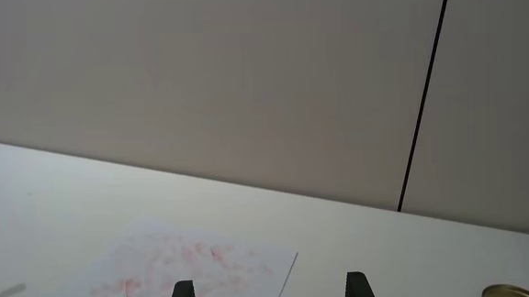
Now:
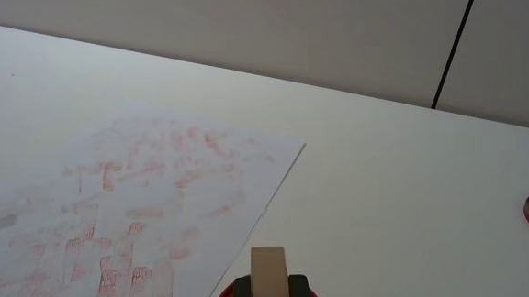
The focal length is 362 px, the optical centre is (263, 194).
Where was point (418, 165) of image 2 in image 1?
[393, 267]
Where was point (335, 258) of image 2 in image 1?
out of view
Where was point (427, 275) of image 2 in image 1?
out of view
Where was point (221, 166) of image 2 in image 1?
[228, 278]
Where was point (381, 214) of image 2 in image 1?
out of view
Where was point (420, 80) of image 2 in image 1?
[386, 189]
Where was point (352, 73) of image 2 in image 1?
[329, 185]
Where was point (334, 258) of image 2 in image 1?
out of view
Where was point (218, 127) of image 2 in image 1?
[220, 241]
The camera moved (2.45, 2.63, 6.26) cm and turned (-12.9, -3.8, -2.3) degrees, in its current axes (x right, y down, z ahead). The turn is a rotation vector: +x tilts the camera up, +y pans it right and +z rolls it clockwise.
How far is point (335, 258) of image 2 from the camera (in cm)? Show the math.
Match in image 1: out of view, so can't triangulate
Estimated depth ≈ 25.1 cm
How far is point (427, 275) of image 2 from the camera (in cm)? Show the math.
Match in image 1: out of view, so can't triangulate
Estimated depth ≈ 24.4 cm
